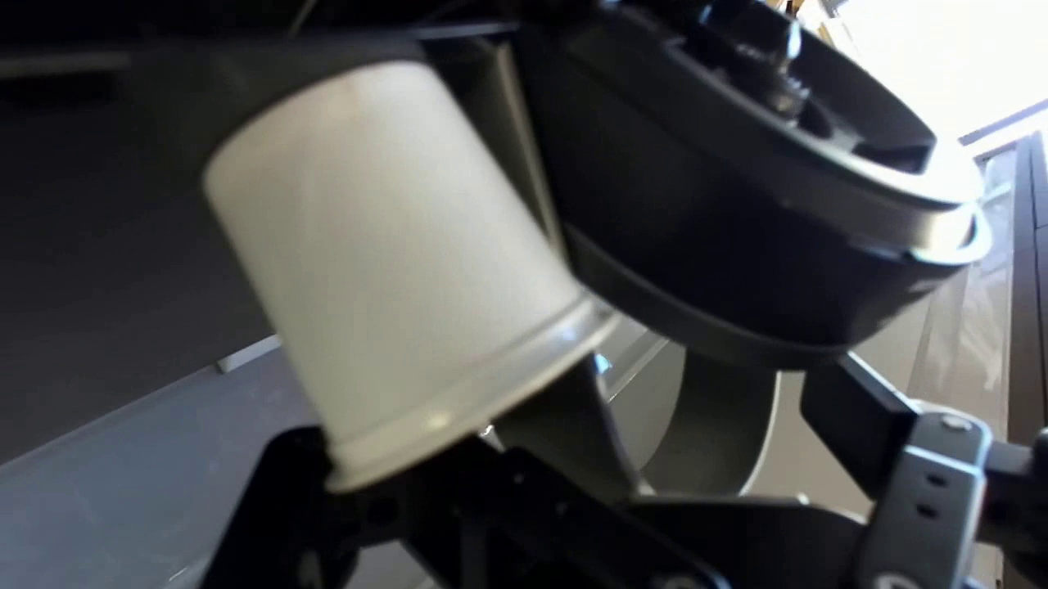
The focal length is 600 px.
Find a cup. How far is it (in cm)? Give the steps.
Pixel: (393, 271)
Edge pixels: (308, 87), (485, 424)
Apparent size = sqrt((485 - 308)^2 + (424 - 87)^2) = 381 px
Real size: about 4.5 cm
Distance from the camera = focal length * real size / apparent size = 600 * 4.5 / 381 = 7.1 cm
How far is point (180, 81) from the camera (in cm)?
5.8
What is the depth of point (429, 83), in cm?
8.1
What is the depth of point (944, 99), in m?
2.851
